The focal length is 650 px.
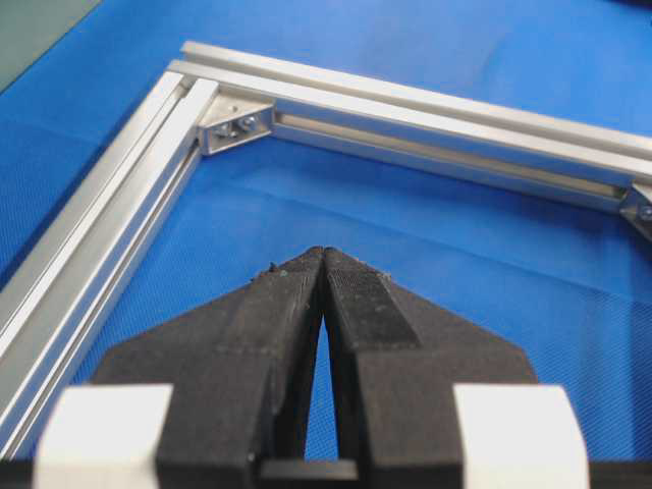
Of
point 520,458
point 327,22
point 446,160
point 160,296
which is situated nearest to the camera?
point 520,458

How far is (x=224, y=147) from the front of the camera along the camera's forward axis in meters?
0.334

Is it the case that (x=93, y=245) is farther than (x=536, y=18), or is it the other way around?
(x=536, y=18)

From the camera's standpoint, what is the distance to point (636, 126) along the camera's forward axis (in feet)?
1.225

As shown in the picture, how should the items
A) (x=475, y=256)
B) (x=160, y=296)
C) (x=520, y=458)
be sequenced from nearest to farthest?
1. (x=520, y=458)
2. (x=160, y=296)
3. (x=475, y=256)

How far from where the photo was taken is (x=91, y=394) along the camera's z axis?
0.229ft

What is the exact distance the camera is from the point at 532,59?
1.354 feet

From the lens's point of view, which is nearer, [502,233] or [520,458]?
[520,458]

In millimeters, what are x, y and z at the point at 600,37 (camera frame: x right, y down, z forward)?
(194, -137, 436)

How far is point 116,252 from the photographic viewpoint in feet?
0.884

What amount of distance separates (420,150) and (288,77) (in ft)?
0.263

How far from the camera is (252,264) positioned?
0.290 meters

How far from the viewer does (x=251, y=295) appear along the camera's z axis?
4.20 inches

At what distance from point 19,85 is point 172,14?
0.365 feet

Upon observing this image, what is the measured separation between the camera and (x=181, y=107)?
0.325 m

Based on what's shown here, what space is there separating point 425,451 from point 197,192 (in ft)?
0.876

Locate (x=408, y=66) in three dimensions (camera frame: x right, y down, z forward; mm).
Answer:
(58, -107, 399)

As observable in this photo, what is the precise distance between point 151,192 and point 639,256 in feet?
0.754

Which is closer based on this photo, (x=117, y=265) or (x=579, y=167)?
(x=117, y=265)

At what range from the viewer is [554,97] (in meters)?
0.387

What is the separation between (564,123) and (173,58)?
0.744 feet

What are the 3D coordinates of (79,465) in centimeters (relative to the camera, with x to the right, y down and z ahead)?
(-2.3, 2.2, 6.3)

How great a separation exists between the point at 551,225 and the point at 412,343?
25.9 cm
